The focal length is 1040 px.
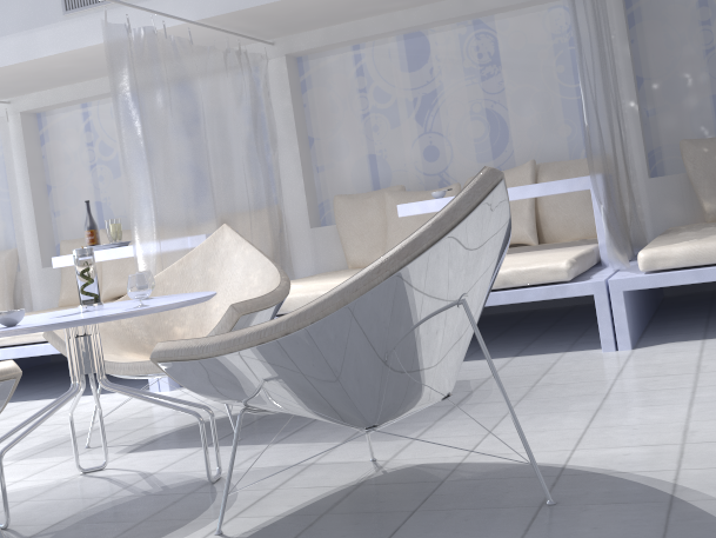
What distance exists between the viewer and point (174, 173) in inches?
217

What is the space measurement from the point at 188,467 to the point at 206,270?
3.82 feet

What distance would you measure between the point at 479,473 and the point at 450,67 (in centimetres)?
449

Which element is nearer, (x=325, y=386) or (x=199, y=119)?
(x=325, y=386)

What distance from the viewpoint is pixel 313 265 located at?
7005mm

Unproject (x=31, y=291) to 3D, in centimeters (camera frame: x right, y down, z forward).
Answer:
(-243, 17, 771)

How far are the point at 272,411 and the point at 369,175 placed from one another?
4.54 meters

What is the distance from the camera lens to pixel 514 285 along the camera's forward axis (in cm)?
452

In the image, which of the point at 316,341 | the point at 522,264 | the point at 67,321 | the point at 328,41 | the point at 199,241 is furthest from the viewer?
the point at 328,41

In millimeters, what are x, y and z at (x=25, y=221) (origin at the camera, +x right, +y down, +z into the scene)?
(-2505, -354, 7779)

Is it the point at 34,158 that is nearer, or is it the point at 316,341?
the point at 316,341

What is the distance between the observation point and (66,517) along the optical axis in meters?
2.84

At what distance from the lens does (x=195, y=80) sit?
5.79m

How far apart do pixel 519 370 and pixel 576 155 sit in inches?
105

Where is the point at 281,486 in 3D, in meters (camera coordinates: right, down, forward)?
(-0.21, 0.59, 2.85)

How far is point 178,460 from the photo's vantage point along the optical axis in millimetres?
3397

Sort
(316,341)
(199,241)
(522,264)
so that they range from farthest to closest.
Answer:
(199,241)
(522,264)
(316,341)

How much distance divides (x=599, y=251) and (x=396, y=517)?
3173 mm

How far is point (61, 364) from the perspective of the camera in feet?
24.4

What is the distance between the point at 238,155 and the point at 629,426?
12.2 ft

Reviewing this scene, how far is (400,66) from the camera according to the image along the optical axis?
6.89 m

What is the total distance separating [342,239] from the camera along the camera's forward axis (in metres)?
6.79

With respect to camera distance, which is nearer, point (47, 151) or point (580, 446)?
point (580, 446)
